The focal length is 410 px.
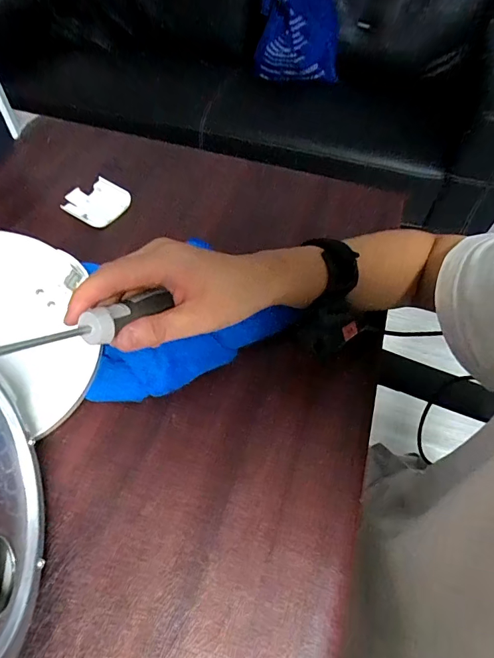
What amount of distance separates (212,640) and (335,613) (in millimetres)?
89

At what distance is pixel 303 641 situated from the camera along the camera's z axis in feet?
0.934

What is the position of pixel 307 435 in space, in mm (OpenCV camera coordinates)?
(55, 97, 374)

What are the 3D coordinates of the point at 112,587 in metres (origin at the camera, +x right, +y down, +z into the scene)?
(-0.098, 0.188, 0.299)

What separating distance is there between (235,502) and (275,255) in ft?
0.665

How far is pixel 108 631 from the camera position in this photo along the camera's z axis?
0.284m

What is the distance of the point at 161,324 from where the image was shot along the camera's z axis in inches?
10.01

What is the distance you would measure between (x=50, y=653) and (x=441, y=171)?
156.7cm

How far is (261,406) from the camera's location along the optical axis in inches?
15.09

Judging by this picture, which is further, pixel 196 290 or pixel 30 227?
pixel 30 227

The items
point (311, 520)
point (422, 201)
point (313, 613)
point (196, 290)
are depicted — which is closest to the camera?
point (196, 290)

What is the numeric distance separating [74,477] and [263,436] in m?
0.164

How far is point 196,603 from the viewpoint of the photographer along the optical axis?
29.5 cm

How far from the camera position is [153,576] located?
0.304m

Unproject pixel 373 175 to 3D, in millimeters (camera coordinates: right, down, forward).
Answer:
(416, -506, 1352)

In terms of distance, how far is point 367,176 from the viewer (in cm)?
134.6

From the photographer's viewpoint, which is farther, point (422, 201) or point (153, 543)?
point (422, 201)

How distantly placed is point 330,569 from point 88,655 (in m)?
0.177

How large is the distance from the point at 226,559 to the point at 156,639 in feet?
0.221

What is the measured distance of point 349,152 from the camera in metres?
1.338

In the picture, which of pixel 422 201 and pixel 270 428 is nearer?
pixel 270 428

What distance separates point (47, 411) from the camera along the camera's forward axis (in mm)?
358

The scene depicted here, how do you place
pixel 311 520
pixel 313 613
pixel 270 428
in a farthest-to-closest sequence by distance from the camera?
pixel 270 428 → pixel 311 520 → pixel 313 613
